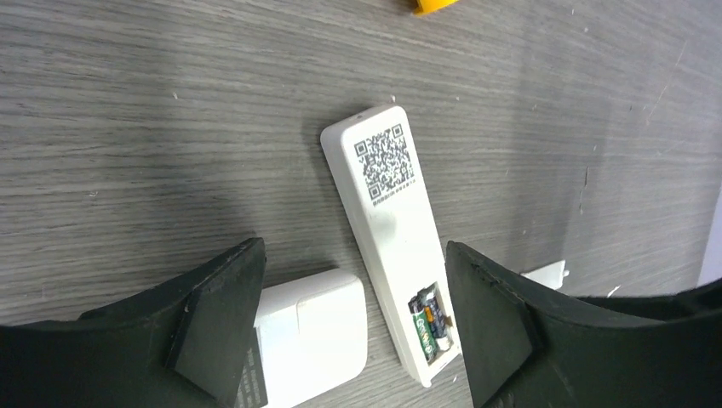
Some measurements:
> Which of the surface at (130, 268) or the surface at (23, 174) is the shorter distance from the camera? Reply in plain English.
Between the surface at (130, 268) and the surface at (23, 174), the lens is nearest to the surface at (23, 174).
> Say which is nearer to the lens: the surface at (8, 241) or the surface at (138, 282). Reply in plain English.
Between the surface at (8, 241) and the surface at (138, 282), the one closer to the camera is the surface at (8, 241).
> Can you estimate how far the surface at (138, 282) is from the surface at (130, 268)? Reply in plain English.
Straight-line distance, the surface at (130, 268) to the surface at (138, 282): 6 mm.
> Tell me how far into the scene the surface at (169, 167) sits, measured from the camera. Reply in plain English.
In this image, the depth of the surface at (169, 167) is roughly 131 mm.
> Now find how far the surface at (23, 174) is from the surface at (249, 159). Reply in plain English.
From the surface at (249, 159) to the surface at (23, 174) it is 68 mm.
> How far away from the viewer does the surface at (249, 159) sit? Reply in plain English.
Along the camera's viewing axis, the surface at (249, 159) is 146 mm out.
> Quick one: depth of the surface at (294, 48)? Reply in plain English.
The surface at (294, 48) is at a depth of 148 mm.
> Checking: how far is the surface at (294, 48) from the surface at (169, 167)? Reply in plain English.
The surface at (169, 167) lies at a distance from the surface at (294, 48) of about 67 mm.
